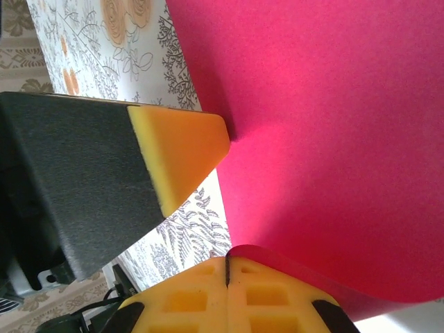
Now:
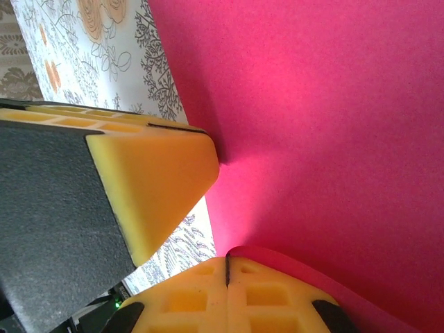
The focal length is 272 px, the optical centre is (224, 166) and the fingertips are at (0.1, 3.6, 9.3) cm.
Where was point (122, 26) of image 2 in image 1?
[145, 29]
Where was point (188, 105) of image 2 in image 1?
[202, 94]
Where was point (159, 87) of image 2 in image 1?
[179, 81]
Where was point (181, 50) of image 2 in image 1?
[196, 46]
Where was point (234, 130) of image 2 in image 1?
[242, 111]
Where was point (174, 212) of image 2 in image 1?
[194, 175]
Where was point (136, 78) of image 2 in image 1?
[157, 76]
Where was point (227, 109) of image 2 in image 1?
[236, 94]
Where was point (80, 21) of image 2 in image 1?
[103, 30]
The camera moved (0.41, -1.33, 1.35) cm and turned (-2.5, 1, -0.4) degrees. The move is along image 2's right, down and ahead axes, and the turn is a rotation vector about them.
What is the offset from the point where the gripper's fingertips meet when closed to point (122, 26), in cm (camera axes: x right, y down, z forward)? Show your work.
In image 1: (145, 29)
Lens distortion: small, but the shift is too small to rely on once the turn is undone
Depth by eye ≈ 12.4 cm
Right of the camera = (x − centre x) × depth / focal length = (122 − 224) × 12.4 / 272 = -4.6 cm
Down from the camera = (y − centre y) × depth / focal length = (26 − 166) × 12.4 / 272 = -6.4 cm
From the fingertips = (right, down, depth) − fingertips = (-4.6, -6.4, 12.4) − (0.1, 3.6, 9.3) = (-4.7, -10.0, 3.1) cm
Is that point where the fingertips would close? no
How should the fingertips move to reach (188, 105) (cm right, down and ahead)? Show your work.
In image 1: (202, 94)
Lens distortion: small
Corrected for the turn = (202, 94) rotated by (2.5, -1, 0.4) degrees = (197, 81)
Shift in y = 81 − 105 = -24 px
Pixels from centre = 81 − 166 = -85 px
Depth = (focal length × move down − pixels from centre × move ahead) / shift = (272 × (-1.33) − (-85) × 1.35) / (-24) = (-361.76 − (-114.75)) / (-24) = -247.01 / (-24) = 10.3 cm
Right of the camera = (x − centre x) × depth / focal length = (188 − 224) × 10.3 / 272 = -1.4 cm
Down from the camera = (y − centre y) × depth / focal length = (105 − 166) × 10.3 / 272 = -2.3 cm
From the fingertips = (right, down, depth) − fingertips = (-1.4, -2.3, 10.3) − (0.1, 3.6, 9.3) = (-1.5, -5.9, 1.0) cm
Is that point where the fingertips would close? no
